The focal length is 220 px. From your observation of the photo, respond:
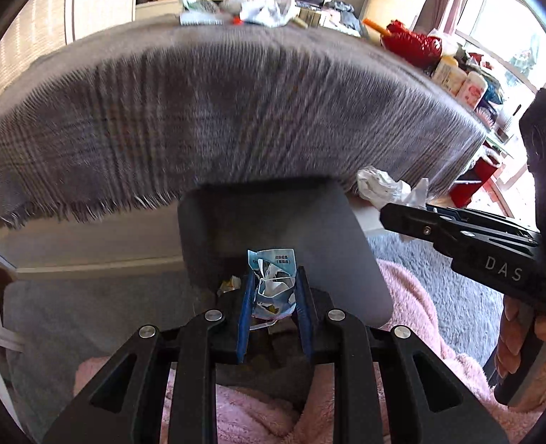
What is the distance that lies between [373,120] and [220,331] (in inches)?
8.14

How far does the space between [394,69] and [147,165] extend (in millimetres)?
285

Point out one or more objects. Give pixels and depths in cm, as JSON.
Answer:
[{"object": "tabletop", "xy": [222, 36], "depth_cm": 11.0}, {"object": "dark bin", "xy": [275, 221], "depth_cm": 22.6}, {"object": "crumpled blue wrapper", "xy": [274, 280], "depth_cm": 12.0}]

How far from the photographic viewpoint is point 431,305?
1.009 feet

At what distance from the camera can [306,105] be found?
150 millimetres

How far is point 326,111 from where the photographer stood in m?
0.159

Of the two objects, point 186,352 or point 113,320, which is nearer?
point 186,352

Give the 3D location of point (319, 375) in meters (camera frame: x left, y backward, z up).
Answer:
(-0.069, -0.265, -0.231)

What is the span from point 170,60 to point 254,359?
0.395 m

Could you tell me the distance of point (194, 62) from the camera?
0.101m

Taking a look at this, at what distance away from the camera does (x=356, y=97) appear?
0.491 feet

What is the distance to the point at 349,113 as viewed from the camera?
0.164 m

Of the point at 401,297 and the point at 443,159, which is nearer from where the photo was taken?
the point at 443,159

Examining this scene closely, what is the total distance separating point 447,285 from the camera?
1.674 ft

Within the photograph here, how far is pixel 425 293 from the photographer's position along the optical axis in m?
0.322

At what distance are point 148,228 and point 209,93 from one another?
22.9cm

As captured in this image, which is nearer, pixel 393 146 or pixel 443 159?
pixel 393 146

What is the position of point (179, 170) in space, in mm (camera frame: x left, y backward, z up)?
(82, -177, 45)
